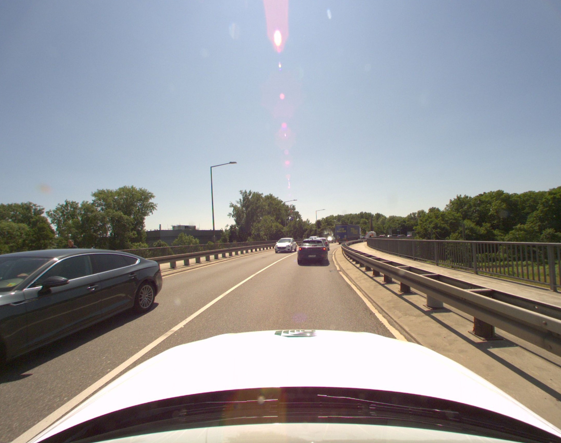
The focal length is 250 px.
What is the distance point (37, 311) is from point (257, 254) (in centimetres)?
2073

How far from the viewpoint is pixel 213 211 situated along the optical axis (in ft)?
81.1

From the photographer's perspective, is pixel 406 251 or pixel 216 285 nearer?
pixel 216 285

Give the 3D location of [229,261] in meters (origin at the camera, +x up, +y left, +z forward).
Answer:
(-2.63, 3.41, 16.71)

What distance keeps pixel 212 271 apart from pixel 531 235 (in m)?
90.5

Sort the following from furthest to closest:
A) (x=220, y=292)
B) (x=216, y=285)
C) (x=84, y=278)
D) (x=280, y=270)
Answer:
1. (x=280, y=270)
2. (x=216, y=285)
3. (x=220, y=292)
4. (x=84, y=278)

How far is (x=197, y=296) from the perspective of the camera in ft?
21.5

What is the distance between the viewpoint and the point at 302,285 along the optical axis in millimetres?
7679

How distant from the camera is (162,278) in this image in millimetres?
5904

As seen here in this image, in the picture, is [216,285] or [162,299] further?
[216,285]

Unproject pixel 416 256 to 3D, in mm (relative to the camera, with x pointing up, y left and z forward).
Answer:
(-1648, -6482, 11620)

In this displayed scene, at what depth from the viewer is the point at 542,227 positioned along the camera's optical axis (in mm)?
74676

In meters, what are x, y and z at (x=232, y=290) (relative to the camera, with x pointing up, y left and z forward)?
(-1.96, 1.38, 7.13)

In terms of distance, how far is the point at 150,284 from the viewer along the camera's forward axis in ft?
18.2

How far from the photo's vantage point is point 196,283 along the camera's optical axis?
8.61m

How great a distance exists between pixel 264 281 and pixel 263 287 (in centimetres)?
99

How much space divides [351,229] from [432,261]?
43386mm

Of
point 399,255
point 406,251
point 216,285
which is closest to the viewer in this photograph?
point 216,285

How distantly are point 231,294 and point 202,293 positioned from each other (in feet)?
2.99

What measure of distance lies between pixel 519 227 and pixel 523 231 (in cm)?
110

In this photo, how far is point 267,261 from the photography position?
16004 millimetres

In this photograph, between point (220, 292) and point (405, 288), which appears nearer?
point (405, 288)

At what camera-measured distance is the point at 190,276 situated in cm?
1027
